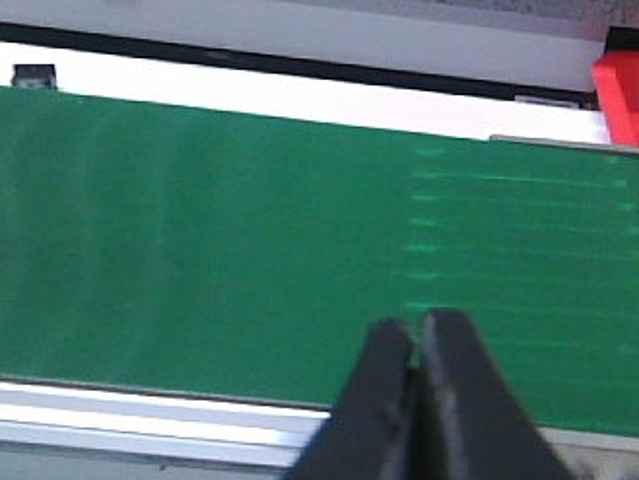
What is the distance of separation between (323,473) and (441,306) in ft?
0.686

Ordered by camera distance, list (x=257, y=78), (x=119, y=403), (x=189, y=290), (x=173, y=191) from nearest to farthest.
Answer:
1. (x=119, y=403)
2. (x=189, y=290)
3. (x=173, y=191)
4. (x=257, y=78)

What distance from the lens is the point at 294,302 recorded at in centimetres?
28.6

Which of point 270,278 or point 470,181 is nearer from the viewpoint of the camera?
point 270,278

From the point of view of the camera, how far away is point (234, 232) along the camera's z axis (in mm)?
313

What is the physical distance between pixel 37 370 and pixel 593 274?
16.6 centimetres

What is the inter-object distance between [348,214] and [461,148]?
63mm

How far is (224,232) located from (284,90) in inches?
9.55

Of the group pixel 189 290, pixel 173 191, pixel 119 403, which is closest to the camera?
pixel 119 403

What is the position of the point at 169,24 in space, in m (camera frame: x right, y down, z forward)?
(-0.087, -0.126, 0.561)

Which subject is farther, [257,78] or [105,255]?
[257,78]

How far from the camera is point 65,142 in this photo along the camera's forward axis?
0.351 meters

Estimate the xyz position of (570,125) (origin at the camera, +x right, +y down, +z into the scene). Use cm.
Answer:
(14.0, -6.3, 52.3)

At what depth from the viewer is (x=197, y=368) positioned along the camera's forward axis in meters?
0.264

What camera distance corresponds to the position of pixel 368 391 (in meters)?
0.095

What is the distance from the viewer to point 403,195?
334 mm

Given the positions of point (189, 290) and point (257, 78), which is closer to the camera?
point (189, 290)

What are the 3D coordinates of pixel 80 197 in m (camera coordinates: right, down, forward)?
(-0.078, -0.015, 0.325)

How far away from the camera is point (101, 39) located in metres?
0.573

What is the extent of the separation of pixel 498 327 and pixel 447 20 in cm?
29.0

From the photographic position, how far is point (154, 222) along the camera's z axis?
315 millimetres

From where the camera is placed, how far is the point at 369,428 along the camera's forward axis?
0.291 feet

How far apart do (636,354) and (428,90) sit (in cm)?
31.1
